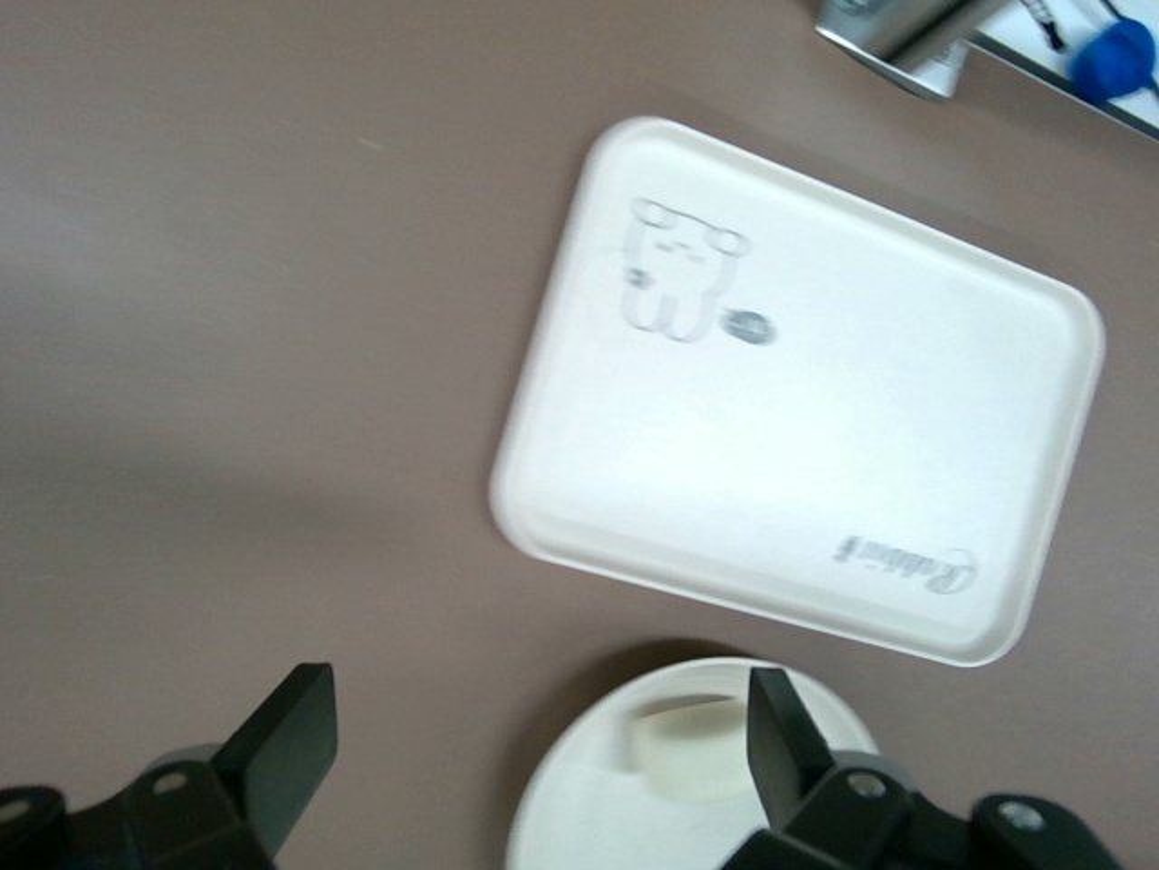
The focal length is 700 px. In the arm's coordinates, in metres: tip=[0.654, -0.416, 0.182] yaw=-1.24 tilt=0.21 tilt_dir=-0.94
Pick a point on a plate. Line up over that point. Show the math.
Plate: pixel (600, 805)
Spot straight below the gripper: (490, 563)
Offset right in the image ≈ 0.051 m
Offset up in the image ≈ -0.124 m
Image right, in the arm's axes = (cos(yaw), sin(yaw)) = (cos(-1.24), sin(-1.24)) = (0.325, -0.946)
Image up, in the arm's axes = (-sin(yaw), cos(yaw)) = (0.946, 0.325)
Move = offset right · image right + offset up · image up = 0.051 · (0.325, -0.946) + (-0.124) · (0.946, 0.325) = (-0.101, -0.089) m
New position = tip + move = (0.654, -0.416) + (-0.101, -0.089) = (0.553, -0.505) m
Length of the move = √((-0.101)² + (-0.089)²) = 0.135 m
Lined up to begin with (within 0.02 m)? 0.135 ≥ 0.02, so no
